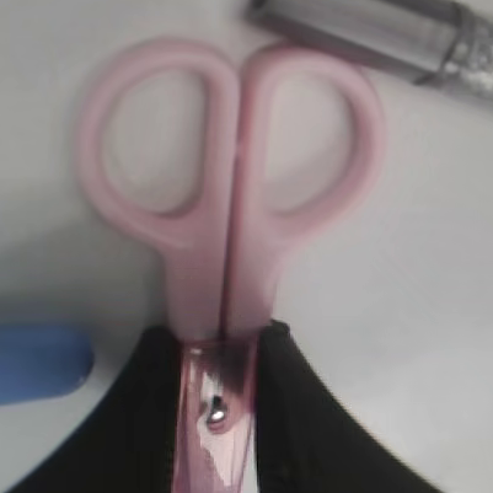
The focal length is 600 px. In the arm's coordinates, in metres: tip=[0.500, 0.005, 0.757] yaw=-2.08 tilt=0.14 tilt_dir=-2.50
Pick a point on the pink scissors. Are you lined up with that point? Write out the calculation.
Pink scissors: at (224, 247)
Spot straight below the gripper: (215, 373)
Error right in the picture ≈ 0.000 m
Error up in the picture ≈ 0.031 m
Picture right, in the arm's axes = (cos(yaw), sin(yaw)) = (cos(-2.08), sin(-2.08)) = (-0.487, -0.873)
Picture up, in the arm's axes = (-sin(yaw), cos(yaw)) = (0.873, -0.487)
Move = error right × picture right + error up × picture up = 0.000 × (-0.487, -0.873) + 0.031 × (0.873, -0.487) = (0.027, -0.015) m
New position = tip + move = (0.500, 0.005) + (0.027, -0.015) = (0.527, -0.010) m
Length of the move = √(0.027² + (-0.015)²) = 0.031 m
Lined up (within 0.02 m)? 0.031 ≥ 0.02, so no
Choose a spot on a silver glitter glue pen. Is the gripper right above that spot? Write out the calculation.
Silver glitter glue pen: at (344, 10)
Spot straight below the gripper: (215, 373)
Error right in the picture ≈ 0.017 m
Error up in the picture ≈ 0.069 m
Picture right, in the arm's axes = (cos(yaw), sin(yaw)) = (cos(-2.08), sin(-2.08)) = (-0.487, -0.873)
Picture up, in the arm's axes = (-sin(yaw), cos(yaw)) = (0.873, -0.487)
Move = error right × picture right + error up × picture up = 0.017 × (-0.487, -0.873) + 0.069 × (0.873, -0.487) = (0.052, -0.048) m
New position = tip + move = (0.500, 0.005) + (0.052, -0.048) = (0.552, -0.043) m
Length of the move = √(0.052² + (-0.048)²) = 0.071 m
Lined up (within 0.02 m)? 0.071 ≥ 0.02, so no
